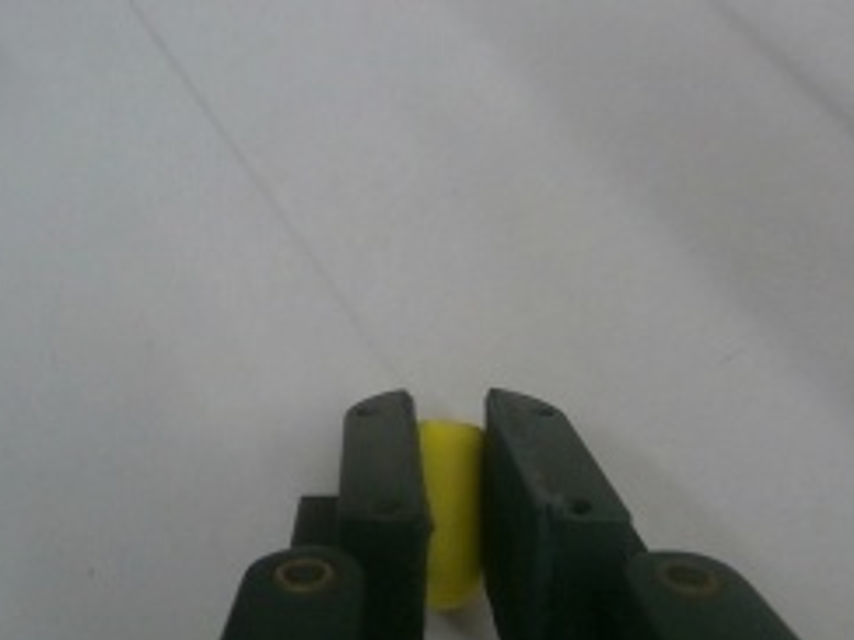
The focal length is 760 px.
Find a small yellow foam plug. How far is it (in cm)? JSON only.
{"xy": [449, 438], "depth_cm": 9.2}
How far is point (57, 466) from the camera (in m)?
0.124
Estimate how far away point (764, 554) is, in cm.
11.2
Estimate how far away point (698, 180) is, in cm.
13.2
